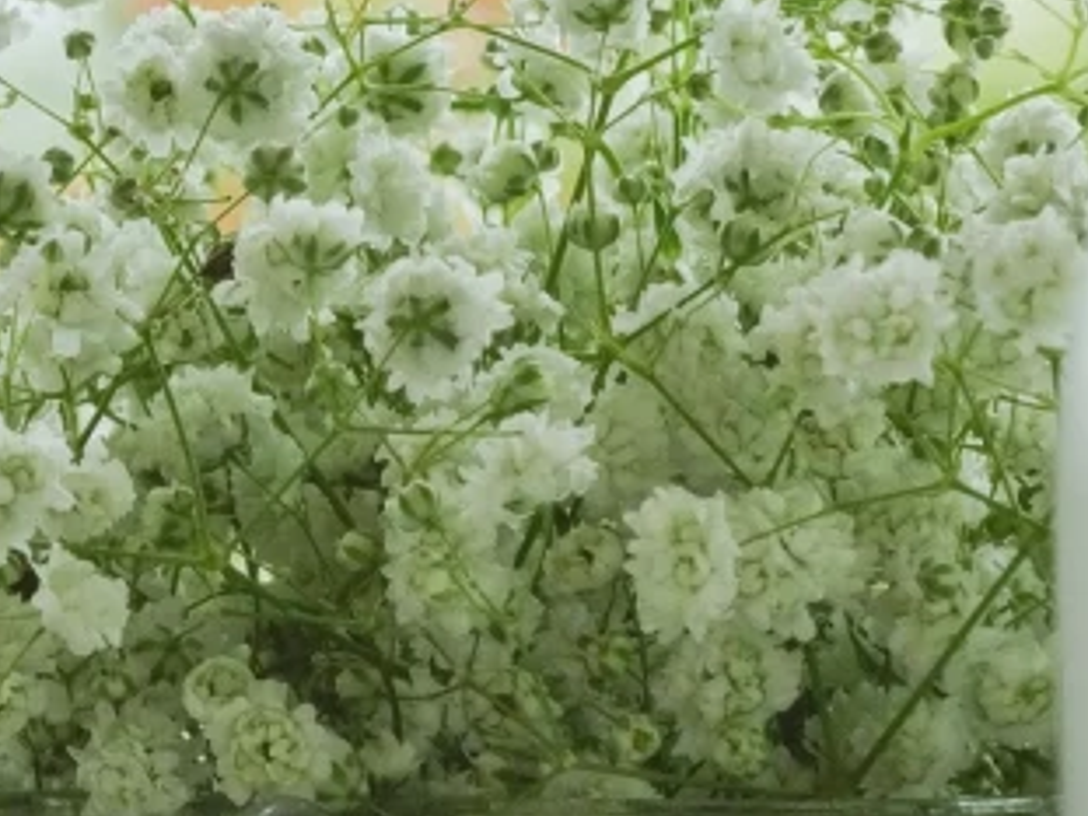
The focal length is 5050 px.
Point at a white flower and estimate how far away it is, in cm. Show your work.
Pixel: (757, 187)
Edges: (680, 211), (848, 155)
Size in the image = √((848 - 680)² + (211 - 155)²) = 177 px
Real size ≈ 1.3 cm
Distance = focal length × real size / size in the image = 5050 × 1.3 / 177 = 37.1 cm
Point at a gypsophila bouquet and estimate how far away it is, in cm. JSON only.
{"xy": [365, 369], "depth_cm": 35.6}
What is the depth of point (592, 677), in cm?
34.5
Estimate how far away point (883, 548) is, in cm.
35.2
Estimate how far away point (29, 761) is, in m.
0.350
